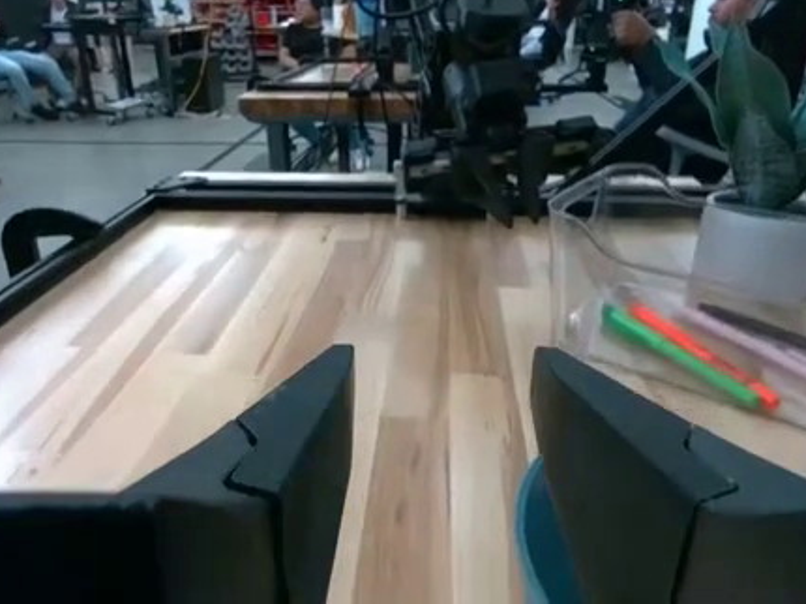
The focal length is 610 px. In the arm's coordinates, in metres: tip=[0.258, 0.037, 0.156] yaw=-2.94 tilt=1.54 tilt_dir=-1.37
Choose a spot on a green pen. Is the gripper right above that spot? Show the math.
Green pen: pixel (621, 321)
Going straight down, the gripper lands: below the picture
Offset right in the picture ≈ 0.162 m
Offset up in the picture ≈ 0.335 m
Picture right, in the arm's axes = (cos(yaw), sin(yaw)) = (cos(-2.94), sin(-2.94)) = (-0.980, -0.200)
Picture up, in the arm's axes = (-sin(yaw), cos(yaw)) = (0.200, -0.980)
Move = offset right × picture right + offset up × picture up = 0.162 × (-0.980, -0.200) + 0.335 × (0.200, -0.980) = (-0.092, -0.361) m
Goal = tip + move = (0.258, 0.037) + (-0.092, -0.361) = (0.166, -0.324) m
Distance to move = √((-0.092)² + (-0.361)²) = 0.373 m
Lined up (within 0.02 m)? 0.373 ≥ 0.02, so no
